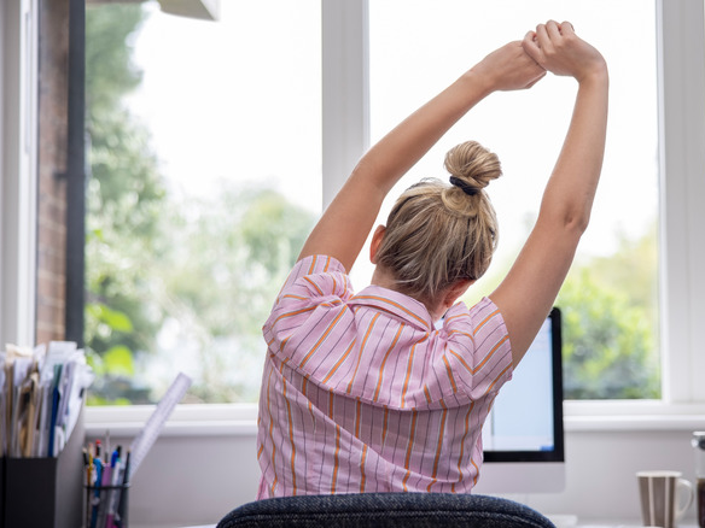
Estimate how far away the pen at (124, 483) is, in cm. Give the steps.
Edge pixels: (124, 450), (120, 527)
Real size across the view: about 16.9 cm
Size in the image = sqrt((124 - 120)^2 + (527 - 450)^2) = 77 px
Focal length: about 920 px
Depth = focal length * real size / size in the image = 920 * 16.9 / 77 = 201.9 cm
